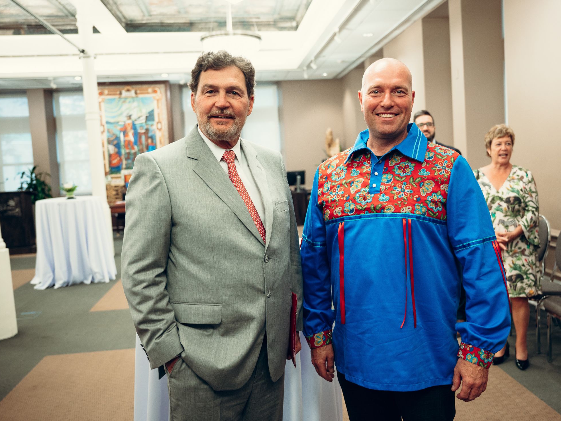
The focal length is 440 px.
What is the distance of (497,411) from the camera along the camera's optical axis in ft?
8.50

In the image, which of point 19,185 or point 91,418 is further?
point 19,185

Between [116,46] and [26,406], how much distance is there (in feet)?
26.1

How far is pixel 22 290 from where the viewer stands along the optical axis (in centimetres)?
604

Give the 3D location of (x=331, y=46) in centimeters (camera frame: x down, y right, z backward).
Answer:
(-318, 99, -852)

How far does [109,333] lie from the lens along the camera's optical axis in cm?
425

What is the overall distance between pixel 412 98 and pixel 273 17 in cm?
814

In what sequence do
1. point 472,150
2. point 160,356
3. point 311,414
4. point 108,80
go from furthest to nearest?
point 108,80
point 472,150
point 311,414
point 160,356

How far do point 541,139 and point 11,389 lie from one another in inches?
202

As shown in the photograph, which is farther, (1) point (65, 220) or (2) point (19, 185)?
(2) point (19, 185)

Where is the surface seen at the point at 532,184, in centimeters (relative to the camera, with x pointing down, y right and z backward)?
(-19, 180, -314)

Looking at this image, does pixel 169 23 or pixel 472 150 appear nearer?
pixel 472 150

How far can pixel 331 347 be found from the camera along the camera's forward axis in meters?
1.52

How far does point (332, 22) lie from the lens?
7.09m

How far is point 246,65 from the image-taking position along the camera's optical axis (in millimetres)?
1489

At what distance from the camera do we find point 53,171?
11.9m

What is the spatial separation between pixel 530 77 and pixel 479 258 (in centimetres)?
408

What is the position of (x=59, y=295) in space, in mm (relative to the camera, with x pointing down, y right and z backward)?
(1093, -2839, -5682)

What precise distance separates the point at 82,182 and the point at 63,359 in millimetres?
9524

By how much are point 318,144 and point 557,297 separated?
9.94 metres

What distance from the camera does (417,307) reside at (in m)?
1.33

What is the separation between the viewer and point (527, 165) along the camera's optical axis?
15.2ft

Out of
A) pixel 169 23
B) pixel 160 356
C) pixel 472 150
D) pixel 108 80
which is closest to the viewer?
pixel 160 356
